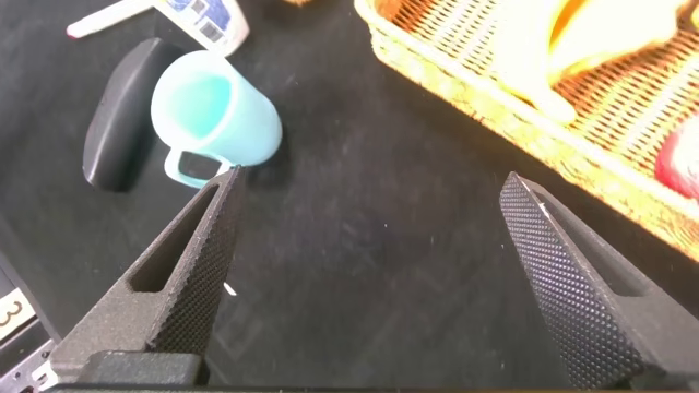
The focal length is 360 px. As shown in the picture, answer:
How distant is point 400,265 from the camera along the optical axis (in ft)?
1.007

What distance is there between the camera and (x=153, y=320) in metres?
0.072

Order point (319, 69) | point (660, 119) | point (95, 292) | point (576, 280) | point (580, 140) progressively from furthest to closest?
point (95, 292), point (319, 69), point (660, 119), point (580, 140), point (576, 280)

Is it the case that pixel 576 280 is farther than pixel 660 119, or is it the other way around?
pixel 660 119

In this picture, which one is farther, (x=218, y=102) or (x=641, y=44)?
(x=218, y=102)

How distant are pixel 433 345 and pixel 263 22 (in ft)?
1.188

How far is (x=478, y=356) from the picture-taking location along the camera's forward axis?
0.918ft

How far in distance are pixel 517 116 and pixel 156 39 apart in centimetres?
36.3

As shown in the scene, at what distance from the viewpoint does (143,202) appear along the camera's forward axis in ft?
1.289

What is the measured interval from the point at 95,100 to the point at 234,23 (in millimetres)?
221

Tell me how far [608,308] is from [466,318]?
22.7 centimetres

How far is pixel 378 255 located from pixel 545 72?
18.8 centimetres

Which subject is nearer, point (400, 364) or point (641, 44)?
point (641, 44)

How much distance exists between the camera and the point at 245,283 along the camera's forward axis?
344 mm

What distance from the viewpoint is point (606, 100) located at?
0.906ft

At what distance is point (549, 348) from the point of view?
0.875 ft

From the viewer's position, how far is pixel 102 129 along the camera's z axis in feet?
1.244

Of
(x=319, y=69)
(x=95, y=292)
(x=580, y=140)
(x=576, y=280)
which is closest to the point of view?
(x=576, y=280)

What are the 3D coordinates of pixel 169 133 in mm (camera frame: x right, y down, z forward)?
(-140, -52, 278)

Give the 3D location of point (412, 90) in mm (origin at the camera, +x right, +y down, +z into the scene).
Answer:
(60, -101, 325)

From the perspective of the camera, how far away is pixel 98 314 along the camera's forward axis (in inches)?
2.86

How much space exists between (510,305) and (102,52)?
1.791ft

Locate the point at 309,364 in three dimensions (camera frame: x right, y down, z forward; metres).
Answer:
(-0.034, 0.147, 0.317)
